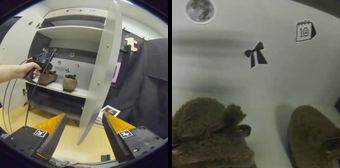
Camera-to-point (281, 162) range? Close to 22.8 centimeters.
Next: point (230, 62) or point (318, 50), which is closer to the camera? Point (230, 62), it seems.
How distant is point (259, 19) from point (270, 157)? I'd say 22.8 centimeters.
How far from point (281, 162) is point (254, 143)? About 5.1 centimeters, straight-line.
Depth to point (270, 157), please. It's 23.1 centimeters away.
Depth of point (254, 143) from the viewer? Depth: 24.5 centimeters.
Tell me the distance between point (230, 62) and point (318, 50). roughly 18.3 centimeters
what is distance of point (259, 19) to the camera That's 27.0 centimeters.
